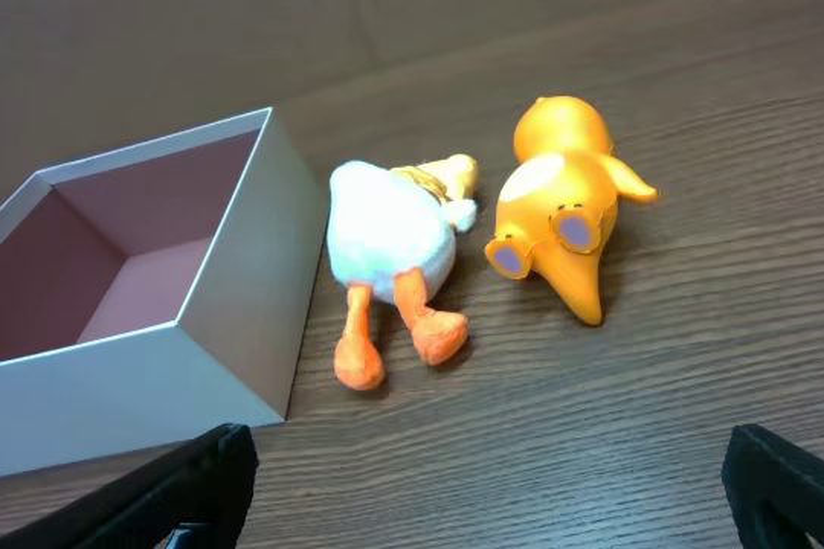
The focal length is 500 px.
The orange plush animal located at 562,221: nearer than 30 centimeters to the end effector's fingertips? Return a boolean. True
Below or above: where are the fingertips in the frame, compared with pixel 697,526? Above
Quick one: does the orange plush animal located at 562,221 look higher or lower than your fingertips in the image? Higher
